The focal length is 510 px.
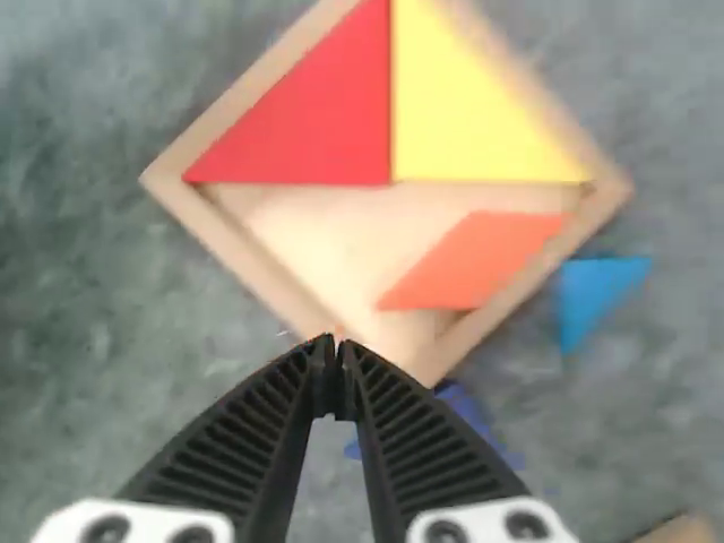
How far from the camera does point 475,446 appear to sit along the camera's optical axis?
0.090 meters

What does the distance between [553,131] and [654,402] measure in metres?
0.113

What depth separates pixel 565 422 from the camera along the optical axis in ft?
0.659

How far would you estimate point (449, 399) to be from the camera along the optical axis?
0.191 metres

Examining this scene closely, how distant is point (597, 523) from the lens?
207mm

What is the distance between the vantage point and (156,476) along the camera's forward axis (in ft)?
0.265

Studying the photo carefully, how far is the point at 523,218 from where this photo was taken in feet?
0.605

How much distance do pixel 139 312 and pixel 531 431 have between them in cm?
15.4

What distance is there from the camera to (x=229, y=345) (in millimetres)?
189

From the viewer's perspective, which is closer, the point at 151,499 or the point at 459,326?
the point at 151,499

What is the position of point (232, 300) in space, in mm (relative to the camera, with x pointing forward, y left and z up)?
(187, 45, -13)

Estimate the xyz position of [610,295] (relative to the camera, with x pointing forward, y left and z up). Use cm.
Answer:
(18.5, -9.1, -1.1)

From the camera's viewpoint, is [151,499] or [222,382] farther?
[222,382]

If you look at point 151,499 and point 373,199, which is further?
point 373,199

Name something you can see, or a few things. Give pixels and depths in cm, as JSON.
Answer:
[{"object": "blue triangle", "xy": [594, 292], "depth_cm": 18.5}, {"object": "tray", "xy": [244, 248], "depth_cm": 17.8}, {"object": "yellow triangle", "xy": [463, 113], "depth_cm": 17.8}, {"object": "orange parallelogram", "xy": [475, 260], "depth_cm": 18.5}, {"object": "red triangle", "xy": [310, 119], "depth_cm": 17.4}]

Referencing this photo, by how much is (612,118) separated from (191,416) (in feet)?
0.625

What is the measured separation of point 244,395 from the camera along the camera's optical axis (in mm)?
102

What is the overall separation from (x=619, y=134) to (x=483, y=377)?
4.07 inches
